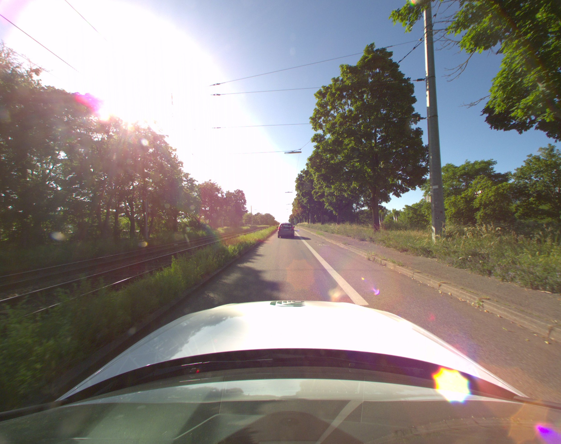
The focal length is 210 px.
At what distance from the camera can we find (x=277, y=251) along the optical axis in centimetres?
1083

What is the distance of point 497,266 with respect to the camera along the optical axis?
5081 mm

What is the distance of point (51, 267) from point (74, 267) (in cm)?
66

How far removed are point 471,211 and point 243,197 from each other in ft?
199

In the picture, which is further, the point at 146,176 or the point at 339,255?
the point at 146,176

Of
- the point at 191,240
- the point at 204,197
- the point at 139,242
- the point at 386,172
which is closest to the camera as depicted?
the point at 386,172

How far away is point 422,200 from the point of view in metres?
74.4

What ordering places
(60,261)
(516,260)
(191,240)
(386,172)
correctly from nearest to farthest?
(516,260)
(60,261)
(386,172)
(191,240)

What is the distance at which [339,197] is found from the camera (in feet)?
91.3

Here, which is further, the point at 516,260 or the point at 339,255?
the point at 339,255

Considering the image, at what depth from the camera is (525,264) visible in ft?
16.1

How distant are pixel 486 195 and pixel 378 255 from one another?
30.5 m

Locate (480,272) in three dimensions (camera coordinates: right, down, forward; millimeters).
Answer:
(4975, 1287, 5329)

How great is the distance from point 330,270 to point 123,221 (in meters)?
43.6

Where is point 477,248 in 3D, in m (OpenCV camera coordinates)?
(6.13, 0.85, 6.65)

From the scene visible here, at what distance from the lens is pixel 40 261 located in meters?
8.36

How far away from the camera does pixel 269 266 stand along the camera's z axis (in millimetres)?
7279

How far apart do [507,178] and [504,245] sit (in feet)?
130

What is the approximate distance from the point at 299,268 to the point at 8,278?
9.25 metres

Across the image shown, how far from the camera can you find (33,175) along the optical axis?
15246mm

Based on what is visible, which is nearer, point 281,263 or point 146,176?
point 281,263

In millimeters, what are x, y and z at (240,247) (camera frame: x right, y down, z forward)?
(-1968, 1186, 9333)

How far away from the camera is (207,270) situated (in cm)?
578
